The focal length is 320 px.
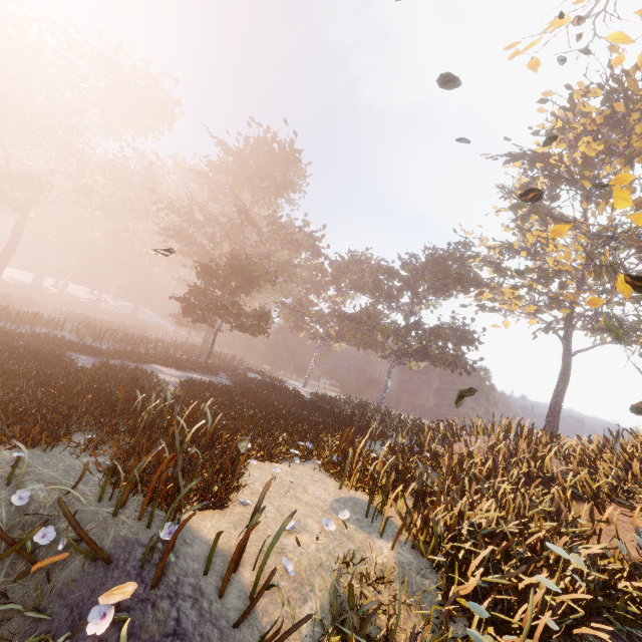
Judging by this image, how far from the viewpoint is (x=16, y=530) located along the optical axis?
4172 mm

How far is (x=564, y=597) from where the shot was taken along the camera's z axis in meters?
5.79

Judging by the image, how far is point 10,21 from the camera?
35750 mm

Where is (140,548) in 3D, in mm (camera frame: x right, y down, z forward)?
(-2285, 2884, 4074)

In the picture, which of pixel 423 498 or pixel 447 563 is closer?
pixel 447 563

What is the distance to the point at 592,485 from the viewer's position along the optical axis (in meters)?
9.62

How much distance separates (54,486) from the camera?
4.49 metres

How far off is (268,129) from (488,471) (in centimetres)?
3816

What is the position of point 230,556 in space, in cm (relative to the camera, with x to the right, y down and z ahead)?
(-116, 301, 411)

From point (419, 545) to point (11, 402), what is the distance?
8.95m

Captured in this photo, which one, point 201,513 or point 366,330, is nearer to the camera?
point 201,513

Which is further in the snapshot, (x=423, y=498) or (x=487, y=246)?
(x=487, y=246)

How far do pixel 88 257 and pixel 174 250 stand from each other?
72.1m

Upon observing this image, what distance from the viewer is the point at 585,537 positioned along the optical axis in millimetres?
8430

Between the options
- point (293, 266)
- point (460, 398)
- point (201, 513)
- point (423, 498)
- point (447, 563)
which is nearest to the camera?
point (460, 398)

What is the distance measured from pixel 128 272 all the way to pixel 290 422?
65.6m

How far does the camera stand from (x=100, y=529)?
14.1 ft

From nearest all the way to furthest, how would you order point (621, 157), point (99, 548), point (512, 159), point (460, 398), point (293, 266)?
point (460, 398)
point (99, 548)
point (621, 157)
point (512, 159)
point (293, 266)

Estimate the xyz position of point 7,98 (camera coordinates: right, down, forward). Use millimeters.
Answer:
(-28488, -20192, 29172)

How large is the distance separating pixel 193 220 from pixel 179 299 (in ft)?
47.7

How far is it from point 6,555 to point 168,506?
1.72 meters

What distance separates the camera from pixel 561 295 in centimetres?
2452

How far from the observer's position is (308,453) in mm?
9664
